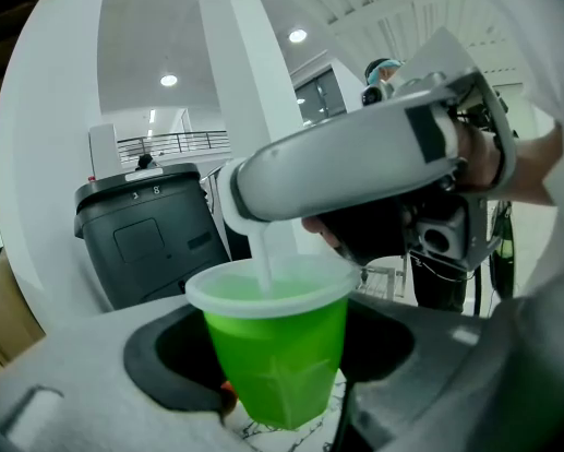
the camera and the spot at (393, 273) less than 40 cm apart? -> no
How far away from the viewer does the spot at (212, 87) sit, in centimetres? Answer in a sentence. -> The spot at (212, 87) is at a depth of 373.5 cm.
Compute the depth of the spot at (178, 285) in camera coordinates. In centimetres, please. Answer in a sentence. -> Relative to the camera, the spot at (178, 285) sits at a depth of 56.0 cm.
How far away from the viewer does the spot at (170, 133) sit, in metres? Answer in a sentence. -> Measured from the camera, the spot at (170, 133) is 3.795 m away.
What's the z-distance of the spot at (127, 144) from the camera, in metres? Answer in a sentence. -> The camera is separated from the spot at (127, 144) by 3.128 m.
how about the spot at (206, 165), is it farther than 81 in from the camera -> yes
